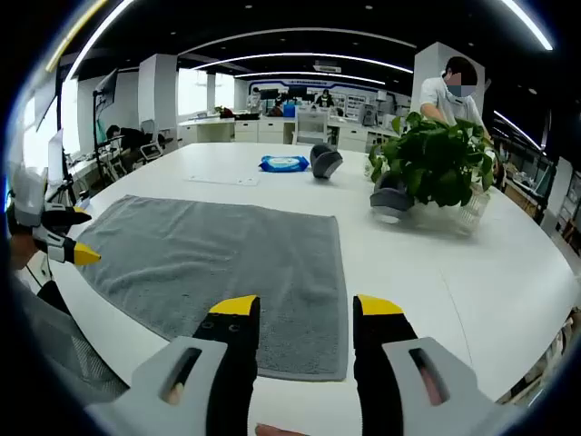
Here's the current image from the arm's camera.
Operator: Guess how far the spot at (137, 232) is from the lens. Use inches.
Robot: 12.7 inches
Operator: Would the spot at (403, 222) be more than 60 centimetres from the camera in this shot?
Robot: no
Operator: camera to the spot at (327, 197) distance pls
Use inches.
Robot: 20.5 inches
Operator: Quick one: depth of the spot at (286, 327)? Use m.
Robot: 0.210 metres
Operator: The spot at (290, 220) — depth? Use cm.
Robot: 41.6 centimetres
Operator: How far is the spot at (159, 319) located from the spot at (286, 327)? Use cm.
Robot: 18.2 centimetres
